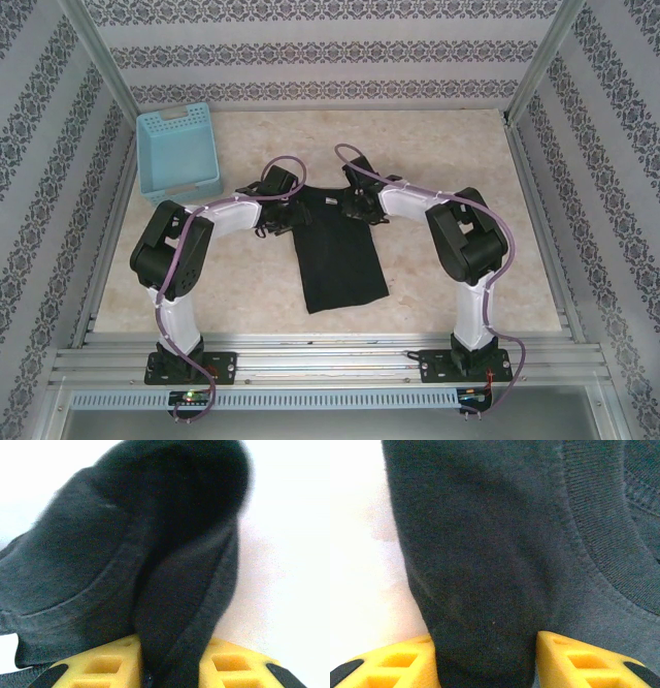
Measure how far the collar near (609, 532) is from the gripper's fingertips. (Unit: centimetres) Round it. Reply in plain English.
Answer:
8 centimetres.
